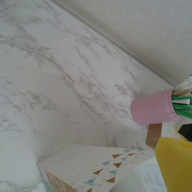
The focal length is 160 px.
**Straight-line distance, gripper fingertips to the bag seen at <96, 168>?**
0.148 metres.

